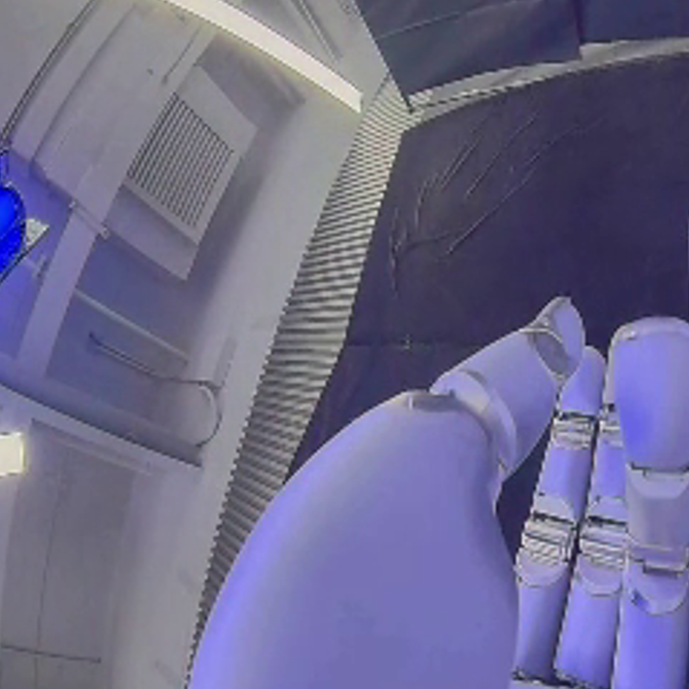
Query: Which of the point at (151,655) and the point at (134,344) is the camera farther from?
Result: The point at (134,344)
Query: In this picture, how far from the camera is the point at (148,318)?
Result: 2.04 m
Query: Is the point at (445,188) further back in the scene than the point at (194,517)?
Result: No
